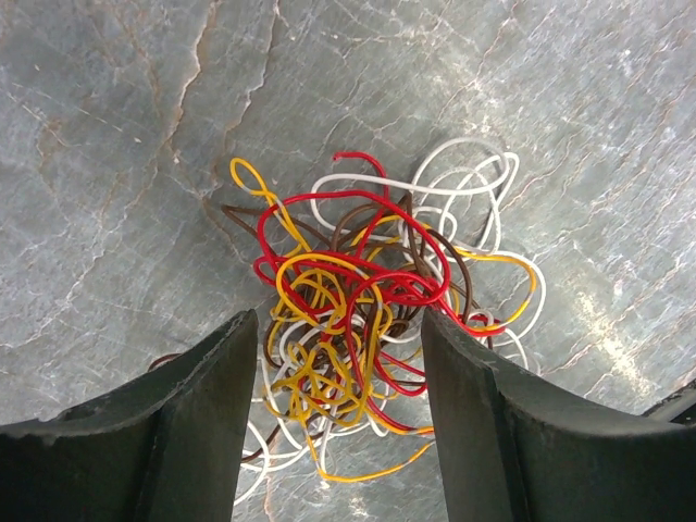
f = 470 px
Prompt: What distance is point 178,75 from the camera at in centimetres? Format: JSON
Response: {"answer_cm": 16.2}

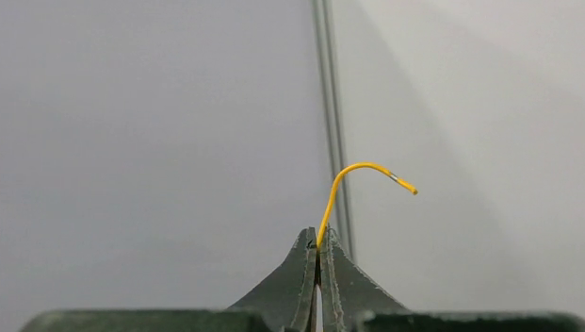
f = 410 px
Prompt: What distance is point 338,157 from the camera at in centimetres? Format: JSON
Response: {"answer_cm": 91.8}

